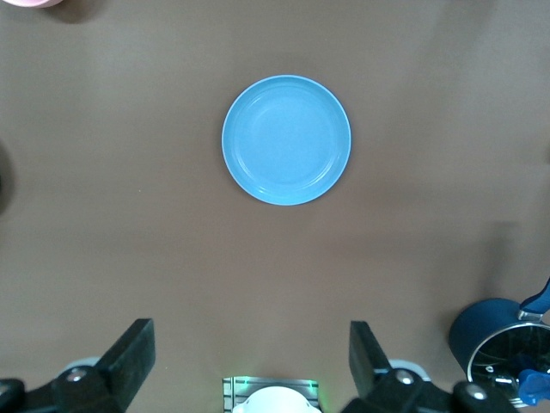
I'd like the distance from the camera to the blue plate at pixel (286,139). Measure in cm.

53.1

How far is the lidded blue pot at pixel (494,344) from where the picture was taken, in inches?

21.8

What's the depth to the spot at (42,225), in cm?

59.0

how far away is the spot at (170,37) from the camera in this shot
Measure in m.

0.496

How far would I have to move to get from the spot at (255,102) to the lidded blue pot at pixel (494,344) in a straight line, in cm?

56.0

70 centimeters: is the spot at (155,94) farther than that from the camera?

No

